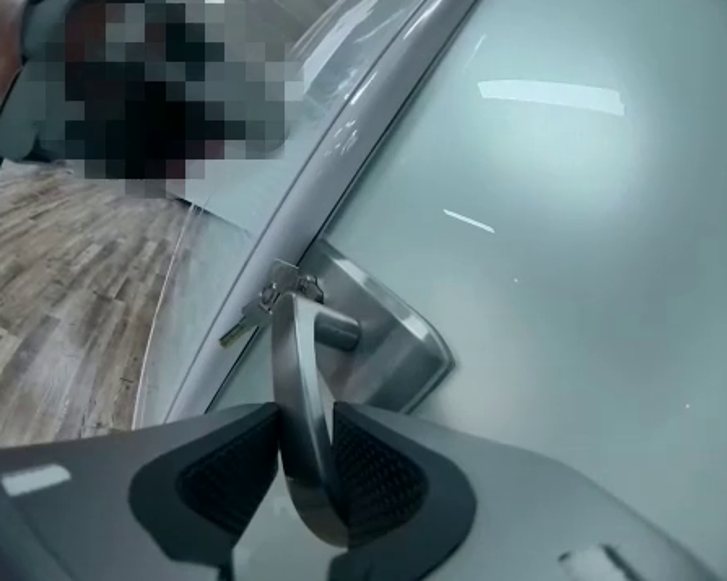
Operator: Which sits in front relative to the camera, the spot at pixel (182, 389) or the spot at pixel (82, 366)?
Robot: The spot at pixel (182, 389).
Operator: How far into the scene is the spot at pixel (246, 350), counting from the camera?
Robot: 26.1 cm.
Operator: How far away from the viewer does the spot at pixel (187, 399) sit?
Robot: 25.4 cm.
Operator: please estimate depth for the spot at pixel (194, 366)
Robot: 25.1 cm.
